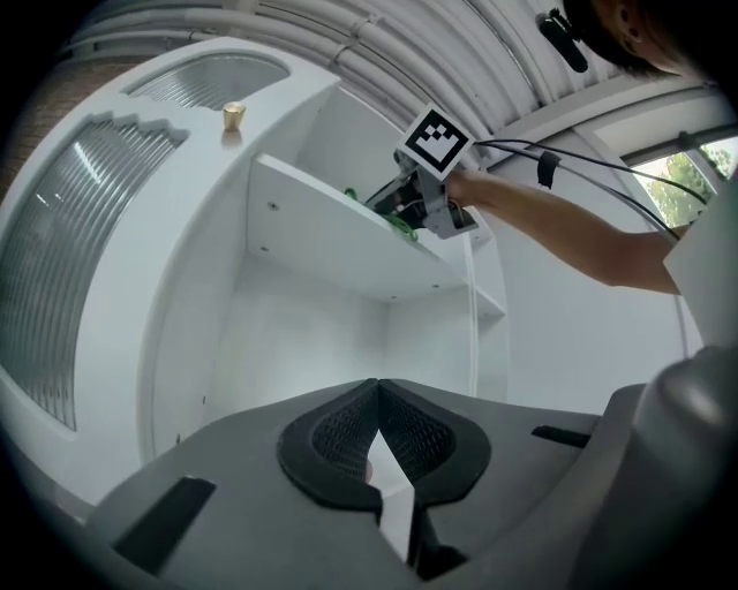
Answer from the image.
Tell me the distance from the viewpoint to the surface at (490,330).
Roughly 50.5 cm

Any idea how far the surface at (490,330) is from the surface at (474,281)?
Roughly 27.1 cm

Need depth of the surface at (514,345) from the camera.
Roughly 68.8 cm

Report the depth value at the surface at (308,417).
Roughly 6.2 cm

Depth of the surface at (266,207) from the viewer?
Roughly 18.6 cm

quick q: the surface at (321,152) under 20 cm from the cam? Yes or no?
No

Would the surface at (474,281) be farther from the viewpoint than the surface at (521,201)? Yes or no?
Yes

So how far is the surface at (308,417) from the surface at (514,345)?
Roughly 97.3 cm

